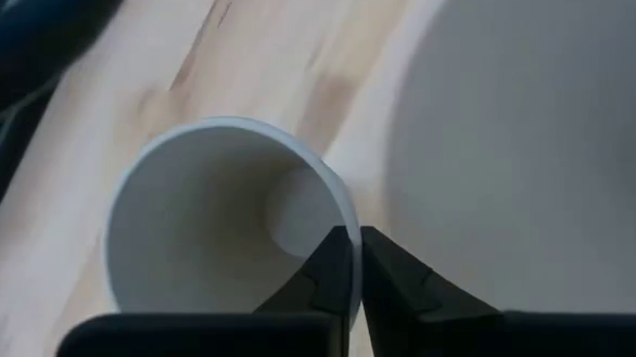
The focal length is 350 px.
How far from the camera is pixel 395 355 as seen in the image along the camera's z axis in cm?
6.8

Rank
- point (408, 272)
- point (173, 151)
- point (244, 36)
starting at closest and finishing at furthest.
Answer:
point (408, 272), point (173, 151), point (244, 36)

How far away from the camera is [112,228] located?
0.368ft

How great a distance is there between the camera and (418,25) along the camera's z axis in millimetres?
235

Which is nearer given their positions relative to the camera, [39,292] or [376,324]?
[376,324]

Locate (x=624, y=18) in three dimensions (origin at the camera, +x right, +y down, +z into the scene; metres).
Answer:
(0.188, -0.098, 0.211)

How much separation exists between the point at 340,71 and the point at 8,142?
0.875 feet

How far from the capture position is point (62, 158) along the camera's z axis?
281mm

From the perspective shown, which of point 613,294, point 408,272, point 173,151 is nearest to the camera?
point 408,272

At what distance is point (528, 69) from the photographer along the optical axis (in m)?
0.220

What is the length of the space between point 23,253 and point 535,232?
1.239 ft

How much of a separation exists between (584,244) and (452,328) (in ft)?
0.706

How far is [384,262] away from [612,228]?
20.3 cm

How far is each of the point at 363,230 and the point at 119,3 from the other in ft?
0.962

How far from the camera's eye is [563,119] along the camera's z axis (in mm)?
213

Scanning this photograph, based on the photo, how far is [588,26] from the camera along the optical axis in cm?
21.5

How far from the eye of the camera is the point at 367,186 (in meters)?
0.234

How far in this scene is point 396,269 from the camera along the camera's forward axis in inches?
2.93

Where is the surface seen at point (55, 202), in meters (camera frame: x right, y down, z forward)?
(-0.208, 0.019, 0.280)

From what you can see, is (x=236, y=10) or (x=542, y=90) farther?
(x=236, y=10)

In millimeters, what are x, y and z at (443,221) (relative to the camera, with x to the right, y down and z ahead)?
(80, 28, 222)

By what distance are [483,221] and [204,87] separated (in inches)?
8.46

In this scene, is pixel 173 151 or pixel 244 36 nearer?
pixel 173 151
